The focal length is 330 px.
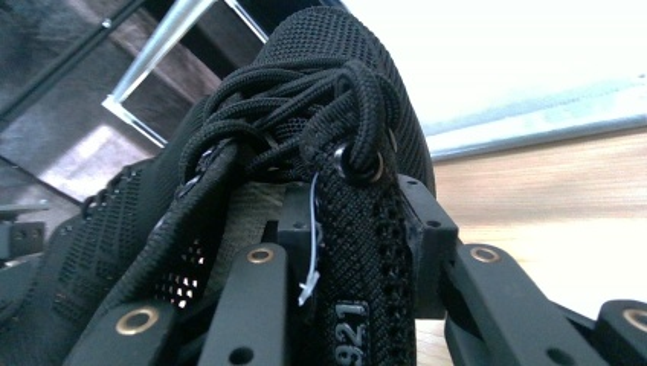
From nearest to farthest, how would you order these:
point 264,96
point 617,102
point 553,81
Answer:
1. point 264,96
2. point 617,102
3. point 553,81

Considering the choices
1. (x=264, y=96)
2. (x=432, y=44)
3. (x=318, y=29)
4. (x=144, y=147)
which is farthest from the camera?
(x=144, y=147)

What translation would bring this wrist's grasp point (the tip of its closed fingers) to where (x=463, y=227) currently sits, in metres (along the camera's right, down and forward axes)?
(0.080, 0.022, 0.097)

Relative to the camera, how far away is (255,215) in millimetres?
99

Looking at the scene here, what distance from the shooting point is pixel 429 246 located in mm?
78

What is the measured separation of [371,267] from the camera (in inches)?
3.13

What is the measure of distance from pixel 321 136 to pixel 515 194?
0.161 m

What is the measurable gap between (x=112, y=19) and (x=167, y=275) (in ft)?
4.659

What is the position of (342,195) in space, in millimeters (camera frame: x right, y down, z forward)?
(5, 3, 86)

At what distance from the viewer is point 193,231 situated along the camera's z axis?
0.083 metres

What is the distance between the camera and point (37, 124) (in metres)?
1.016

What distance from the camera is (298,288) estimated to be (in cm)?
7.8

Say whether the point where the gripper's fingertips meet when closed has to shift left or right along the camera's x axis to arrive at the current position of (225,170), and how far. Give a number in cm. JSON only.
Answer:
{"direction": "left", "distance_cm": 3.6}

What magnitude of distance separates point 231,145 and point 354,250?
0.160ft

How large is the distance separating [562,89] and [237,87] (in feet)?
0.713

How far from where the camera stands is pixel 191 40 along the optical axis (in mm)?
1428

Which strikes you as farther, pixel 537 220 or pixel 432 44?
pixel 432 44

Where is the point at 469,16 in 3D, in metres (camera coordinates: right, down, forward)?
(0.155, -0.177, 0.349)

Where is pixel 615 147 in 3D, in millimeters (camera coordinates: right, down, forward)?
(157, -19, 177)

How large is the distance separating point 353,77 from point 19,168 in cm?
127.8

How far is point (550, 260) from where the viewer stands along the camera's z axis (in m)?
0.166

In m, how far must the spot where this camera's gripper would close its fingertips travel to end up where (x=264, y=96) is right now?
0.046

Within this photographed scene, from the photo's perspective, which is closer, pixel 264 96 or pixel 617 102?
pixel 264 96

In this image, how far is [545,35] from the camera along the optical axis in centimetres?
25.8

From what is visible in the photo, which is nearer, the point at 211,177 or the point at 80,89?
the point at 211,177

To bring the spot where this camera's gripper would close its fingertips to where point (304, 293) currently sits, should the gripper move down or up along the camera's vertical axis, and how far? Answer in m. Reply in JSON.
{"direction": "down", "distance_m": 0.019}
